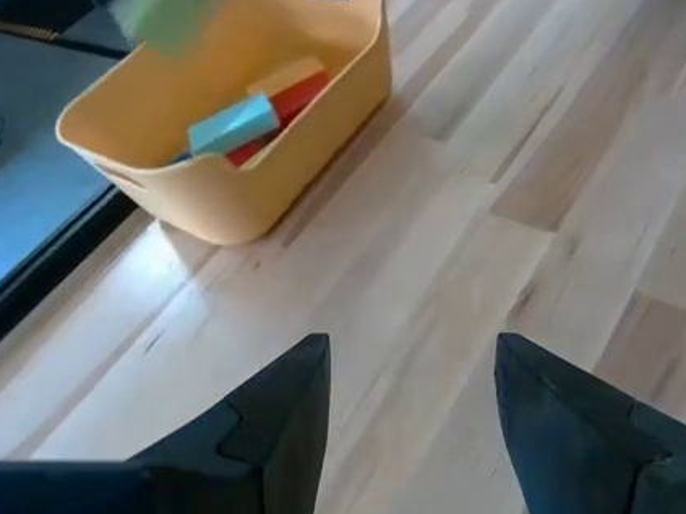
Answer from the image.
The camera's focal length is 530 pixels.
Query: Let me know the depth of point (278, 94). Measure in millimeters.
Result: 390 mm
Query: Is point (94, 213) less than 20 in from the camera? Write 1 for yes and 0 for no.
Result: 1
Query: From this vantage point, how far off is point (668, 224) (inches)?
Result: 9.5 in
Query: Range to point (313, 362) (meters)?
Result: 0.089 m
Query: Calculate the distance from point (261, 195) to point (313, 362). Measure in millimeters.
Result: 221 mm
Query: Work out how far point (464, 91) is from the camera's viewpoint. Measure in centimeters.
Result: 35.3 cm
